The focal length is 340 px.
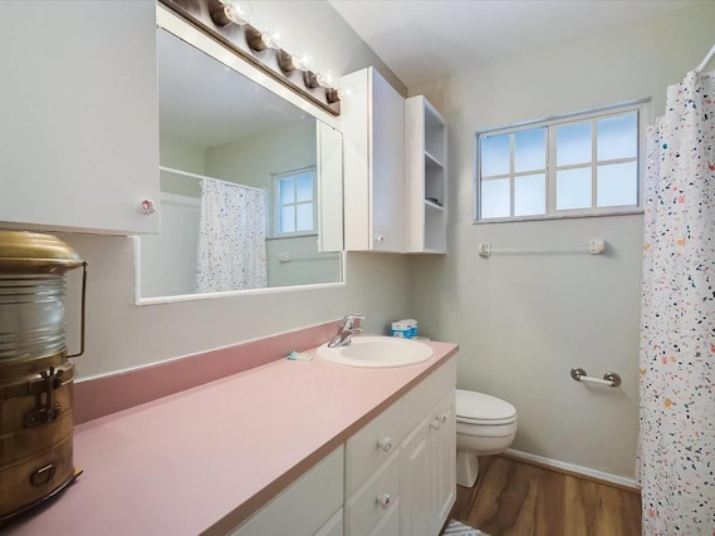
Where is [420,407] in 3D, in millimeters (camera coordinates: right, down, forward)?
(221, 488, 1170)

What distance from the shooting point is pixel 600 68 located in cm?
187

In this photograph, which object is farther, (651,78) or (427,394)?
(651,78)

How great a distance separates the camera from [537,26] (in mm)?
1816

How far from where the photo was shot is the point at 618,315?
71.7 inches

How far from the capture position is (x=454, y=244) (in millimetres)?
2270

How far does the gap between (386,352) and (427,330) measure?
0.87 metres

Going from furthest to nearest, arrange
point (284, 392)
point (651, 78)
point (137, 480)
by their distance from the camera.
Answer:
point (651, 78), point (284, 392), point (137, 480)

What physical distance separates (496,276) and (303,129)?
1.46 m

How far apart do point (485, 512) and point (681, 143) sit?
6.00 feet

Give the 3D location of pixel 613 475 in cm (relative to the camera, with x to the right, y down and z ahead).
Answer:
(142, 115, 184)

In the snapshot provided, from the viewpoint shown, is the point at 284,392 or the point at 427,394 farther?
the point at 427,394

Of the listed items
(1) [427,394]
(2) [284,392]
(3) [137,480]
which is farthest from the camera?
(1) [427,394]

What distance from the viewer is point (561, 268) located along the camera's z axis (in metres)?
1.96

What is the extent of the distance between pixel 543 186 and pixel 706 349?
48.3 inches

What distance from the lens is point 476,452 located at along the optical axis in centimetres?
176

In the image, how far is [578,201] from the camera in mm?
1976

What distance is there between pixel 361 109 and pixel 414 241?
76 centimetres

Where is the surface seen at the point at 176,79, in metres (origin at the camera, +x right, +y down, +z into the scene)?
(-0.57, -0.59, 1.06)

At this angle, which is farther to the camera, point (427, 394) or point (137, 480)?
point (427, 394)

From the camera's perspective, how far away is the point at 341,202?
5.59 ft

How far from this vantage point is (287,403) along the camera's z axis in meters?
0.89

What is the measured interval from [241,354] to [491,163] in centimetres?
198
